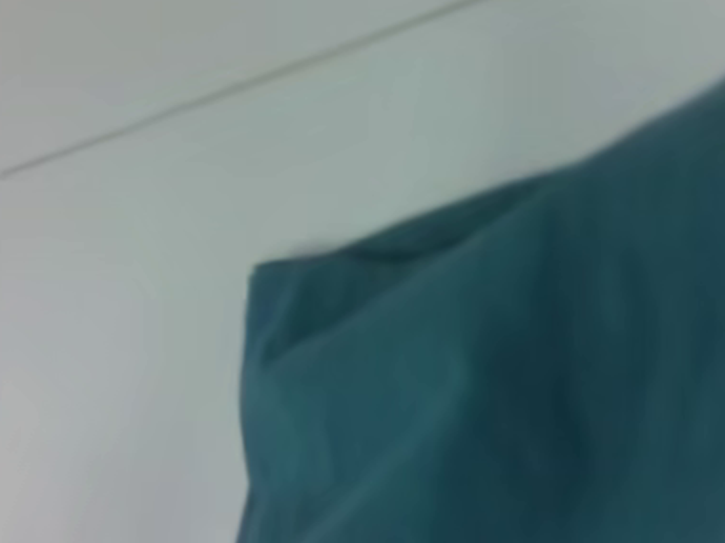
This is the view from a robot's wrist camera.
(1) Camera-to-point at <361, 229> range, in inches?
Solution: 15.5 inches
(2) How far off is the point at <289, 303> from whoever took this picture, in inches?
Solution: 15.5 inches
(3) Can you tell how far the point at <508, 334> is from the camera, in inches?
Solution: 12.6 inches
(4) Identify whichever of the point at <666, 500> and the point at <109, 256> lies farther from the camera.
Solution: the point at <109, 256>
(5) Depth reading at the point at <695, 180>, in inches?
Solution: 11.8 inches
